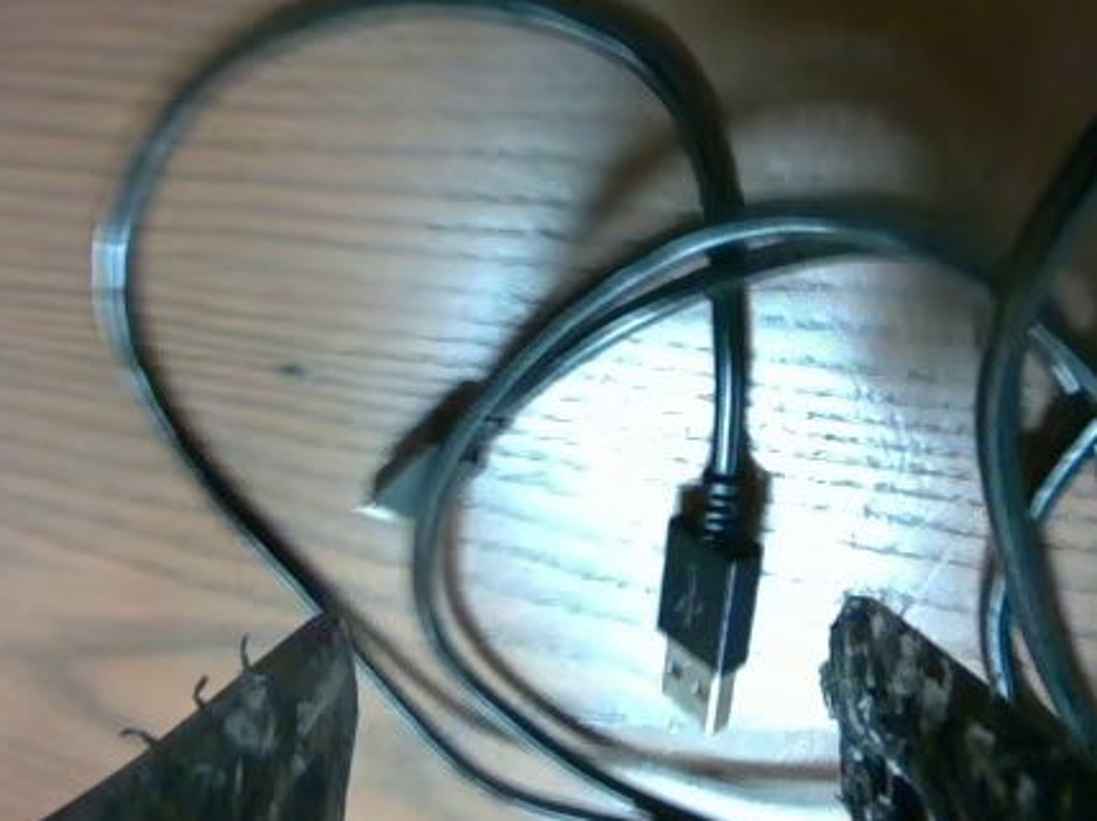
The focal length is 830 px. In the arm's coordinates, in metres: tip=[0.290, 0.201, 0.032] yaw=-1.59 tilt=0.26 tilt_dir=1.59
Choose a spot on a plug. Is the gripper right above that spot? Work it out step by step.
Plug: at (714, 561)
Where the gripper would land: (647, 494)
Offset right in the picture ≈ 0.012 m
Offset up in the picture ≈ -0.006 m
Picture right, in the arm's axes = (cos(yaw), sin(yaw)) = (cos(-1.59), sin(-1.59)) = (-0.019, -1.000)
Picture up, in the arm's axes = (-sin(yaw), cos(yaw)) = (1.000, -0.019)
Move = offset right × picture right + offset up × picture up = 0.012 × (-0.019, -1.000) + (-0.006) × (1.000, -0.019) = (-0.006, -0.012) m
Goal = tip + move = (0.290, 0.201) + (-0.006, -0.012) = (0.284, 0.189) m
Distance to move = √((-0.006)² + (-0.012)²) = 0.013 m
Lined up (within 0.02 m)? 0.013 < 0.02, so yes
